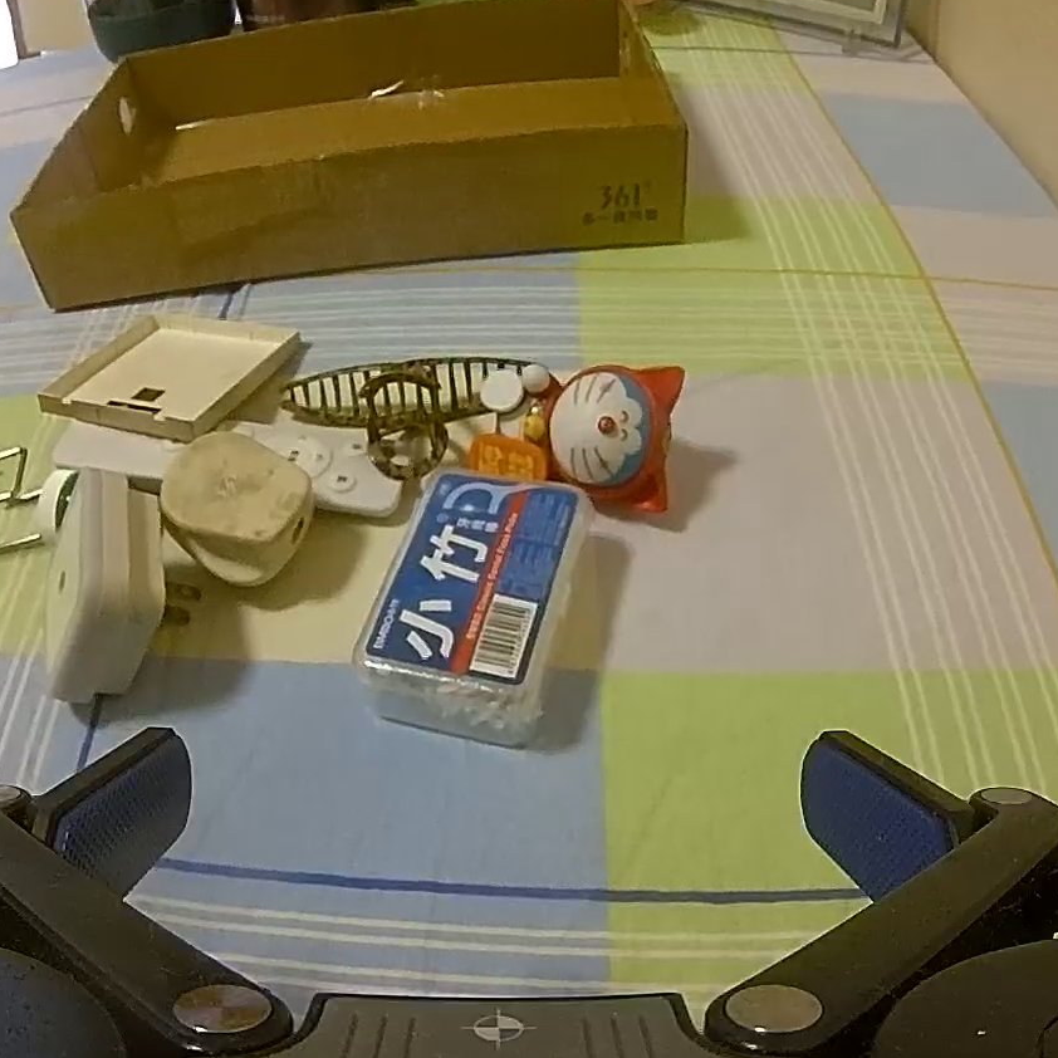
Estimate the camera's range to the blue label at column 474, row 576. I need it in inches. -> Approximately 11.2 in.
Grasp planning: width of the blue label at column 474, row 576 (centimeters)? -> Approximately 4.8 cm.
